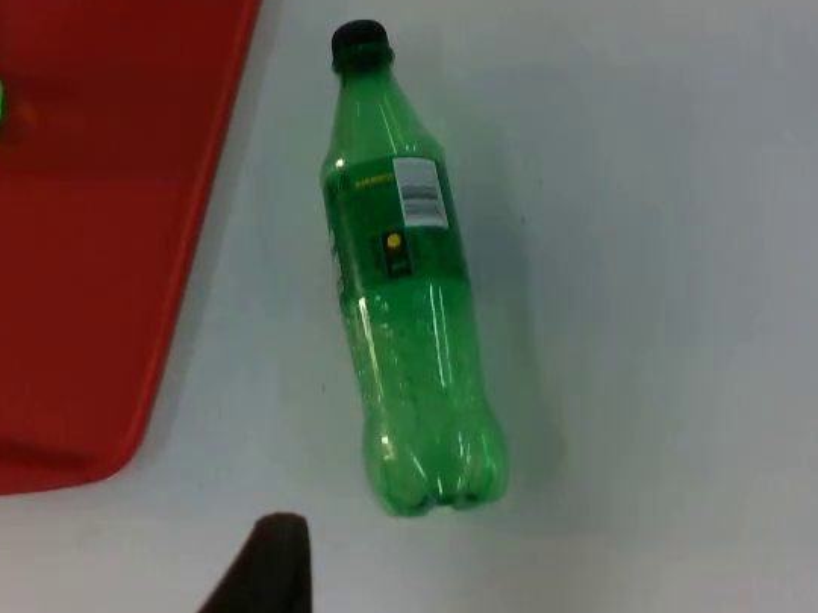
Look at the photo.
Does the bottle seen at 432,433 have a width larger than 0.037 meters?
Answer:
Yes.
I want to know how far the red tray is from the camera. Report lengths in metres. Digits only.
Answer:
0.475
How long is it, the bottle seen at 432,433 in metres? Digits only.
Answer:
0.237
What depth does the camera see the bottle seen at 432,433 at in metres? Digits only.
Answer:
0.391
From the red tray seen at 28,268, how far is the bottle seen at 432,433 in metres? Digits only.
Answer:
0.229
